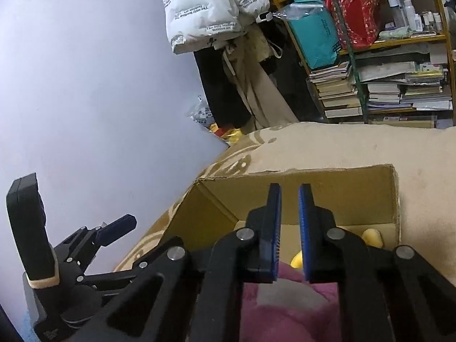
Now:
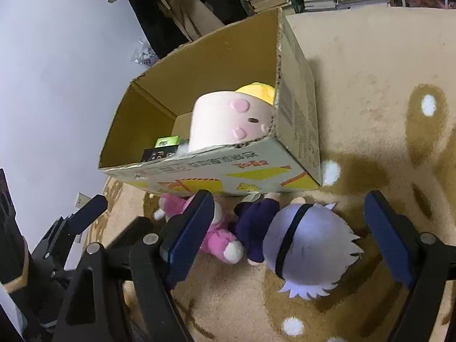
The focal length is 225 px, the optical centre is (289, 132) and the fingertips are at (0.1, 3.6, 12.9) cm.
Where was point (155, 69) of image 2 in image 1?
[228, 180]
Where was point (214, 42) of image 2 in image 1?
[306, 179]
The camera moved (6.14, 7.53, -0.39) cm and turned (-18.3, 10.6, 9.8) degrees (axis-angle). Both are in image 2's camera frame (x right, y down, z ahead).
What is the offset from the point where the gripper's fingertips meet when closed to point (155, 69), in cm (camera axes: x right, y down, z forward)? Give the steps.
Same point in image 1: (228, 180)
Lens distortion: too large to triangulate
Depth: about 25.3 cm
Right of the camera: about -17.8 cm
Down from the camera: about -8.4 cm
From the fingertips = (right, down, depth) - fingertips = (-17.8, -8.4, 25.3) - (0.1, 3.6, 12.9) = (-17.9, -12.0, 12.4) cm
Between the fingers? no
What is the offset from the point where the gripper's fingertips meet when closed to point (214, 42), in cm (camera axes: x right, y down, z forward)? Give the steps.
Same point in image 1: (306, 179)
Lens distortion: too large to triangulate
Depth: about 22.6 cm
Right of the camera: about -8.4 cm
Down from the camera: about -10.1 cm
From the fingertips = (right, down, depth) - fingertips = (-8.4, -10.1, 22.6) - (0.1, 3.6, 12.9) = (-8.5, -13.7, 9.7) cm
Between the fingers? no
